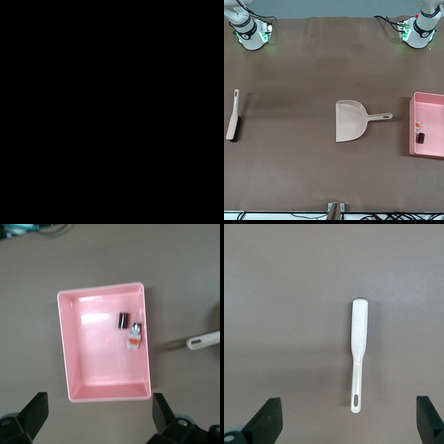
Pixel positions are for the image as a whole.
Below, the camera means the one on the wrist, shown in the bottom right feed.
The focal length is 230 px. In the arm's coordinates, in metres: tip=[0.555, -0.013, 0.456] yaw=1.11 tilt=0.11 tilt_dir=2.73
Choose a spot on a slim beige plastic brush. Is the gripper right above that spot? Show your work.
Slim beige plastic brush: at (358, 352)
Spot straight below the gripper: (359, 340)
Gap right in the image ≈ -0.005 m
Gap up in the image ≈ -0.029 m
Image right, in the arm's axes = (cos(yaw), sin(yaw)) = (cos(1.11), sin(1.11)) = (0.445, 0.896)
Image up, in the arm's axes = (-sin(yaw), cos(yaw)) = (-0.896, 0.445)
Move = gap right × image right + gap up × image up = -0.005 × (0.445, 0.896) + (-0.029) × (-0.896, 0.445) = (0.024, -0.017) m
New position = tip + move = (0.555, -0.013) + (0.024, -0.017) = (0.579, -0.030) m
Length of the move = √(0.024² + (-0.017)²) = 0.029 m
Lined up (within 0.02 m)? 0.029 ≥ 0.02, so no
